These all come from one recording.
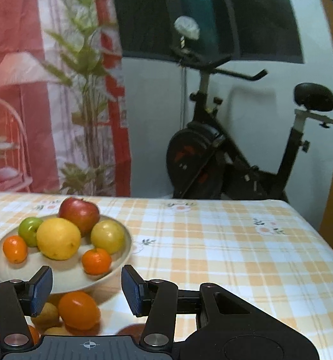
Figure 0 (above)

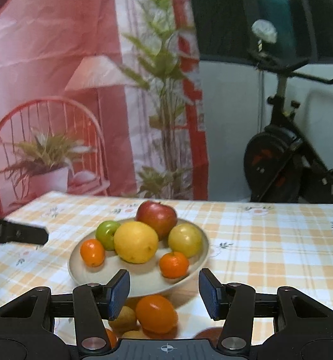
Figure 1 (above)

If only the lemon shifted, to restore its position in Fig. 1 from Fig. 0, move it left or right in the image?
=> right
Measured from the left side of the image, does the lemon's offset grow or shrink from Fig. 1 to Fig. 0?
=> shrink
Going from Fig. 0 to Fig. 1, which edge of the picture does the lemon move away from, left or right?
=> left
